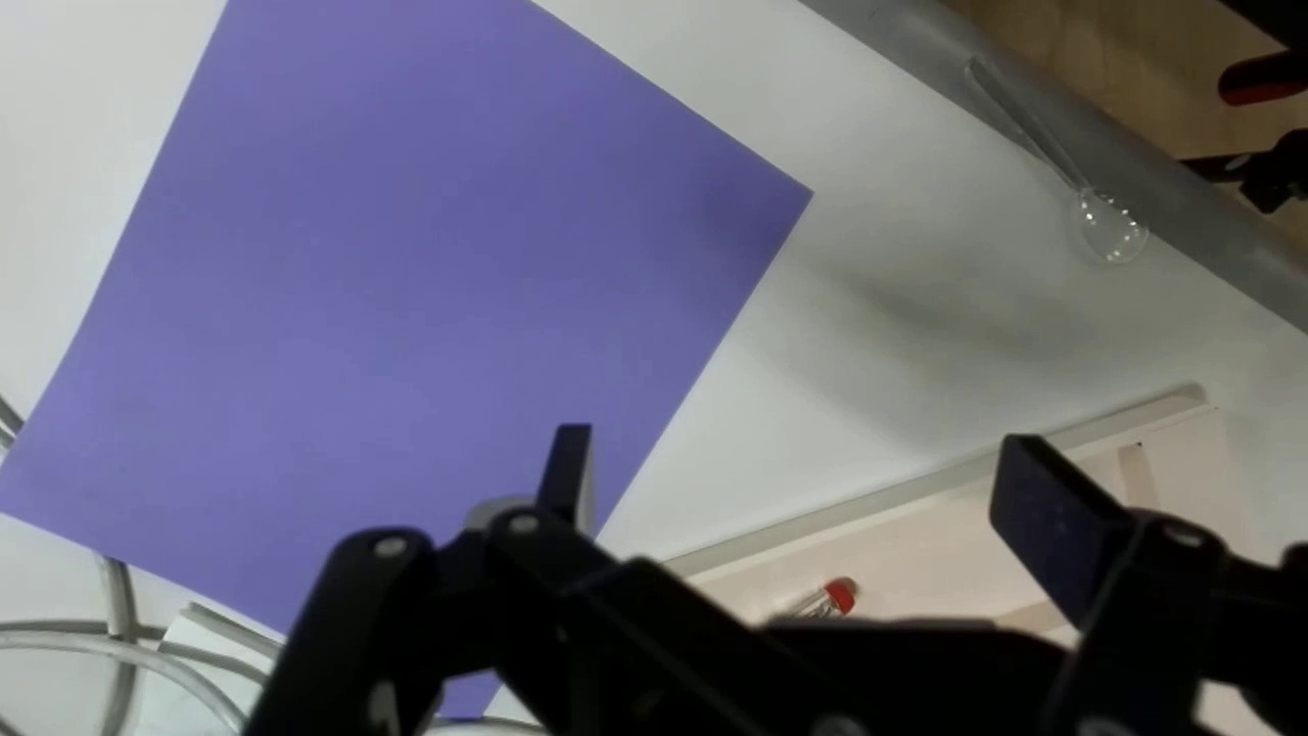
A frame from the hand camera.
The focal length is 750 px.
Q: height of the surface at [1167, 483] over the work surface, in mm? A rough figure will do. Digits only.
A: 16
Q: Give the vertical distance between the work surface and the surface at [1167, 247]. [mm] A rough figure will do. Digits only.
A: 0
